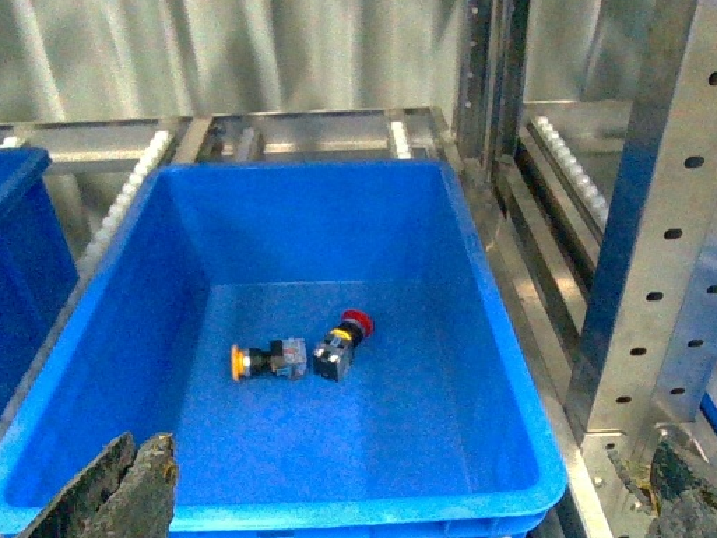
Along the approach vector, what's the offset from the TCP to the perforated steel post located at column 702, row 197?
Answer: Around 27.2 cm to go.
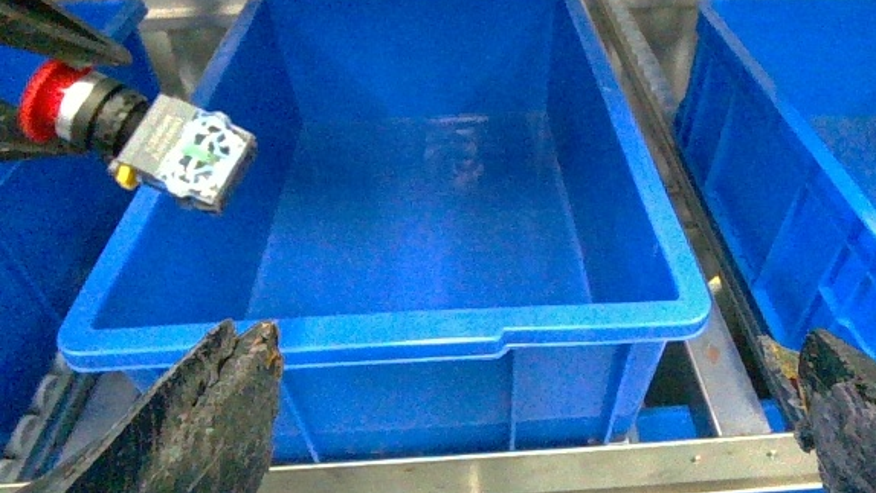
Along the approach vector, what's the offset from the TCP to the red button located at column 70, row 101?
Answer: Around 15.2 cm to go.
